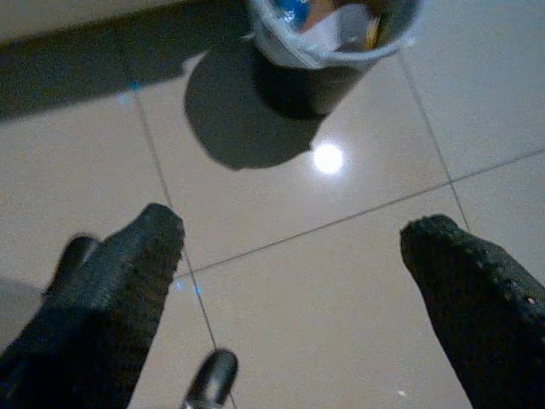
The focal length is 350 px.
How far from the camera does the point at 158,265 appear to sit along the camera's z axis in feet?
0.273

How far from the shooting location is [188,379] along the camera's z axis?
633 millimetres

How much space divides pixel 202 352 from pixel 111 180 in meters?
0.376

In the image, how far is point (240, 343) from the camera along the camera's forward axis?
25.65 inches

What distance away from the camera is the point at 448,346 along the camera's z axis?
82mm

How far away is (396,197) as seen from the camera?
29.16 inches

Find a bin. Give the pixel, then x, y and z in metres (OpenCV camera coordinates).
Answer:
(332, 38), at (0.100, -0.268, 0.560)

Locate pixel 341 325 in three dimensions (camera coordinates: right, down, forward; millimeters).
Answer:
(139, 248, 684)

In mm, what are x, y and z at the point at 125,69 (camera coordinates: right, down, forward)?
(-304, -276, 712)

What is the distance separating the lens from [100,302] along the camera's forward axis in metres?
0.060

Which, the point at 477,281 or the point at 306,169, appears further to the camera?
the point at 306,169

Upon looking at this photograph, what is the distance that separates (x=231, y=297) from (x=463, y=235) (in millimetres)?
620

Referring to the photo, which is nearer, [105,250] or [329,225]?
[105,250]

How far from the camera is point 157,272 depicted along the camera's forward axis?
8.3 centimetres

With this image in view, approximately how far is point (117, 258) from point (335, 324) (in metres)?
0.675

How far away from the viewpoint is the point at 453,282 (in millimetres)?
80

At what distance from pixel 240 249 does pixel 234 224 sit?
51 mm

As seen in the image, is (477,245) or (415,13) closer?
(477,245)
